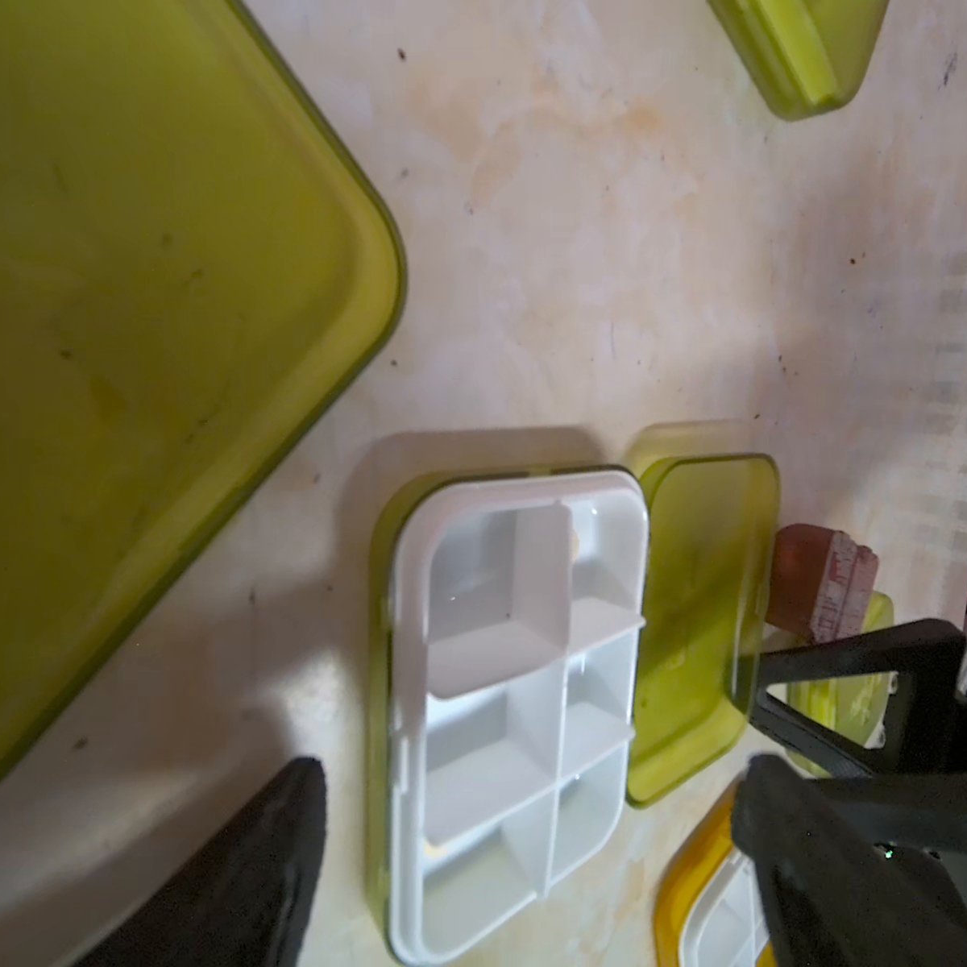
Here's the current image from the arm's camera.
How far does the arm still need to advance before the fingertips are even with the green lid at pixel <76, 287>, in mm?
Answer:
10 millimeters or so.
How much should the claw move across and up or down to aim at the green lid at pixel <76, 287>, in mm?
Answer:
Move the gripper 58 millimeters left and 77 millimeters up.
